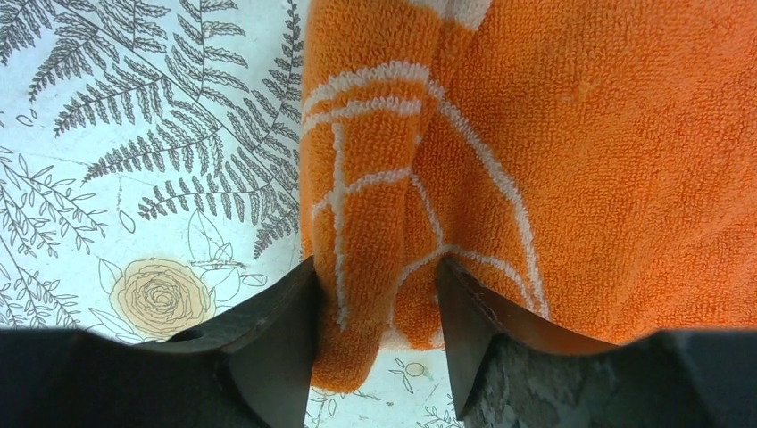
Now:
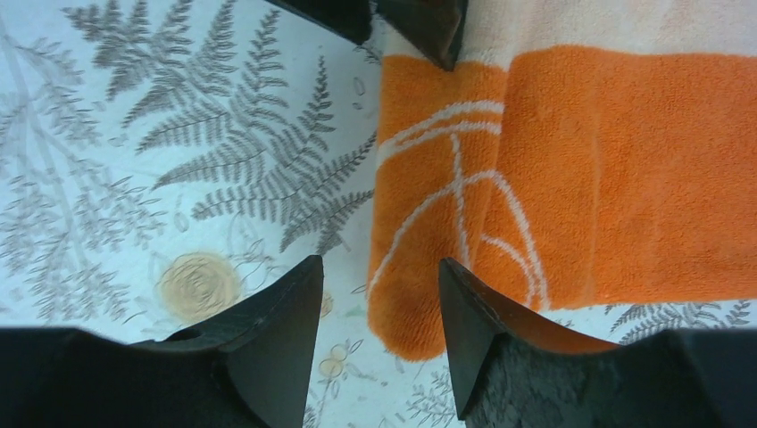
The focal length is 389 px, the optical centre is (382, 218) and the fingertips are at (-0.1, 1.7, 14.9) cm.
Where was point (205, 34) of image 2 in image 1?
out of view
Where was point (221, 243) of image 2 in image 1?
[180, 248]
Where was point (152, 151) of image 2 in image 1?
[73, 131]
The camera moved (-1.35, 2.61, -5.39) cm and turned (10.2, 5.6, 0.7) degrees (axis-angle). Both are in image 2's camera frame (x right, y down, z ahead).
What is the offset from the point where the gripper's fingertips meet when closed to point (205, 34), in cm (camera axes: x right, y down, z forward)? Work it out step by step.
Same point in image 1: out of view, so can't triangulate
Depth ~ 17.6 cm
Right of the camera ~ -8.1 cm
Down from the camera ~ -8.5 cm
From the fingertips = (right, down, depth) - fingertips = (-8.1, -8.5, 17.6) - (-0.1, 1.7, 14.9) = (-8.0, -10.2, 2.7) cm
Is that point where the fingertips would close? no
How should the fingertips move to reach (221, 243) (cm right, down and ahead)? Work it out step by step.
Same point in image 1: (180, 248)
Lens distortion: small
Corrected for the turn = (180, 248) rotated by (-10.2, -5.6, -0.7) degrees = (122, 326)
Shift in x = 122 - 221 = -99 px
Pixels from centre = 122 - 382 = -260 px
Depth = (focal length * move right - pixels from centre * move ahead) / shift = (389 * (-1.35) - (-260) * (-5.39)) / (-99) = (-525.15 - 1401.4) / (-99) = -1926.55 / (-99) = 19.5 cm
Right of the camera = (x - centre x) * depth / focal length = (221 - 382) * 19.5 / 389 = -8.1 cm
Down from the camera = (y - centre y) * depth / focal length = (243 - 218) * 19.5 / 389 = 1.3 cm
From the fingertips = (right, down, depth) - fingertips = (-8.1, 1.3, 19.5) - (-0.1, 1.7, 14.9) = (-8.0, -0.4, 4.6) cm
Is that point where the fingertips would close? no
